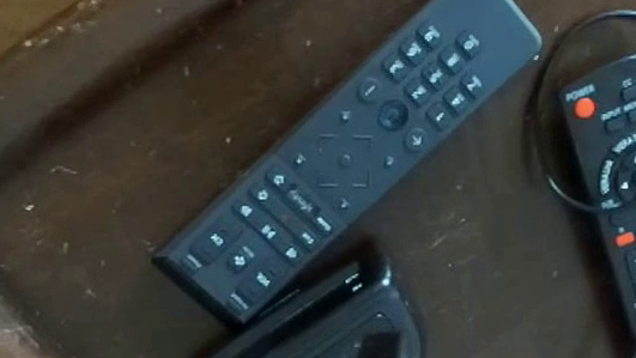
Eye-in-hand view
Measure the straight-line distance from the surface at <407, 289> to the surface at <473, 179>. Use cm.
5.8
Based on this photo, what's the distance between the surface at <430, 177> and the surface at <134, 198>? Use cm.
12.4
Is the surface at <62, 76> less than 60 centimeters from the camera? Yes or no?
yes
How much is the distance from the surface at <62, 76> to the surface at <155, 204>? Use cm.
6.3
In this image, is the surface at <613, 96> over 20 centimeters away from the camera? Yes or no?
yes
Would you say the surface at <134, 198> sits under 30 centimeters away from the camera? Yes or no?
no
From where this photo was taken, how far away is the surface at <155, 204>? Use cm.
38.0
